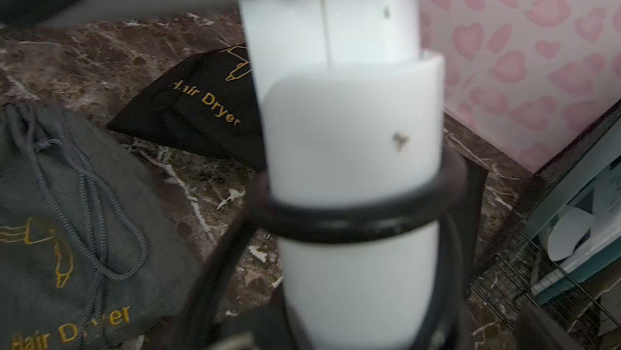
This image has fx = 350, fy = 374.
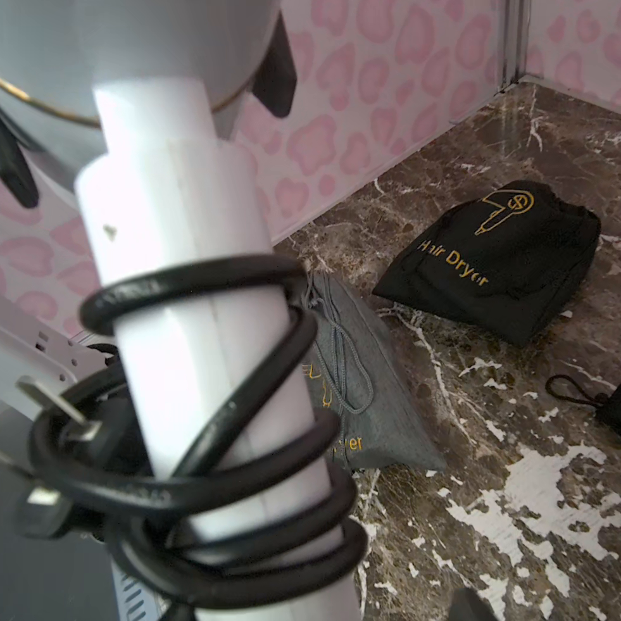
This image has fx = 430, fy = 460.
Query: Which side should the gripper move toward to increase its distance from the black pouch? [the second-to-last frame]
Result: right
